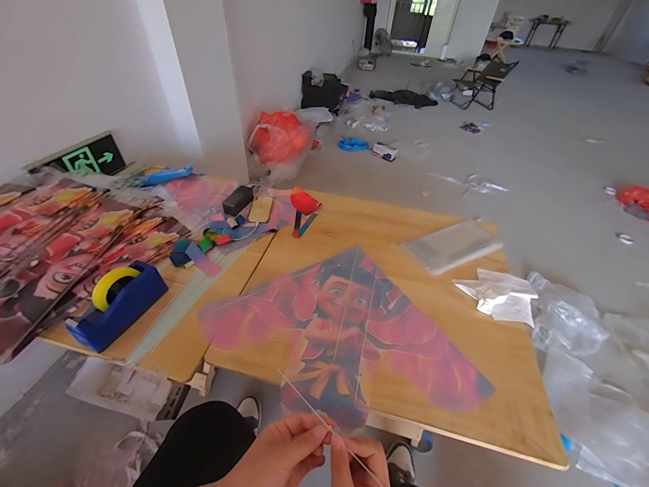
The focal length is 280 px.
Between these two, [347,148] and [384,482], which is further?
[347,148]

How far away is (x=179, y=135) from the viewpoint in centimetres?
144.5

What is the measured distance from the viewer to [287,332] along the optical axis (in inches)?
27.26

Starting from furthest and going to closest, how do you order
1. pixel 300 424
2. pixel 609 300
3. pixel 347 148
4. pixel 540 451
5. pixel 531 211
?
pixel 347 148, pixel 531 211, pixel 609 300, pixel 540 451, pixel 300 424

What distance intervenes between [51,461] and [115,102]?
4.076 feet

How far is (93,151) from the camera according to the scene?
1031mm

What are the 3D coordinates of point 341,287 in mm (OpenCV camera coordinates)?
(50, 127, 801)

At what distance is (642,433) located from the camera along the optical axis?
0.939m

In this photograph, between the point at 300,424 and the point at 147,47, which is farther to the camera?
the point at 147,47

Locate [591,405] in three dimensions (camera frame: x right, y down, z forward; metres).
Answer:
(1.011, 0.614, 1.052)

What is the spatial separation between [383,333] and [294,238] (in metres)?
0.425

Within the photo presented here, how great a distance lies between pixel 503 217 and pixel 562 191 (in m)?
0.727

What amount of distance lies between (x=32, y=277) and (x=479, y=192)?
2.407 m

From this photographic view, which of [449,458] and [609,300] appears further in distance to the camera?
[609,300]

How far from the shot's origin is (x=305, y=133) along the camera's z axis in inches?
86.28

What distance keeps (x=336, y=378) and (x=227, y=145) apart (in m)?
1.591

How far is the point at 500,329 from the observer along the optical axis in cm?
73.6

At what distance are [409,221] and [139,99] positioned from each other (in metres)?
1.256

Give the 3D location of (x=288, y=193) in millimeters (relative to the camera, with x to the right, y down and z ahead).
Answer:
(-149, -206, 1141)

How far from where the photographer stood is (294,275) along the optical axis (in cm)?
82.0

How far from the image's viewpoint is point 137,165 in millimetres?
1222

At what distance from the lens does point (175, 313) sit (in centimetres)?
71.3

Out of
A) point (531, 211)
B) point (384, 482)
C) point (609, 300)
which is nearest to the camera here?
point (384, 482)
